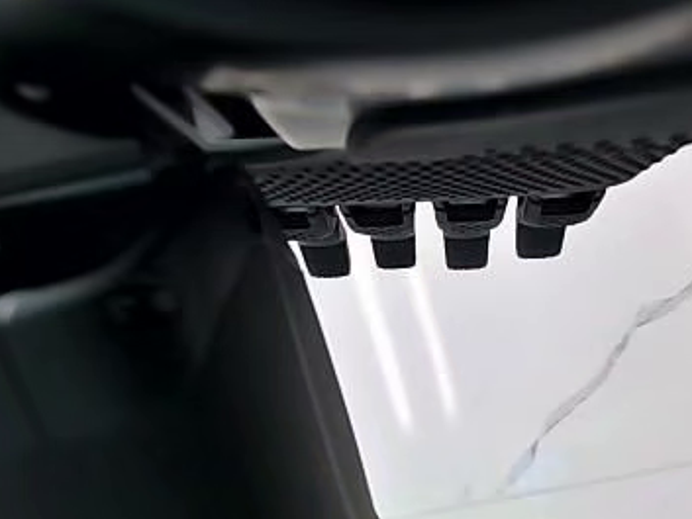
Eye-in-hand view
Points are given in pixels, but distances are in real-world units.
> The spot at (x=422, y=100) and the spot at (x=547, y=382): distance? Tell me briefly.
Somewhere around 0.576 metres.
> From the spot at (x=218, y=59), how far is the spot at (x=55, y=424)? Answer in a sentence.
I get 0.031 metres.
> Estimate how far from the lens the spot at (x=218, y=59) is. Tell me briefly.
0.051 metres or so.
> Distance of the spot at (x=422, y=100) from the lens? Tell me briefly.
About 0.054 metres from the camera.
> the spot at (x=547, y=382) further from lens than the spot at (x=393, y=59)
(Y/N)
Y
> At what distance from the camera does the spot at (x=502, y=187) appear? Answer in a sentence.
It's about 0.082 metres away.
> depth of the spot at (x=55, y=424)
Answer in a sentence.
I'd estimate 0.048 metres.
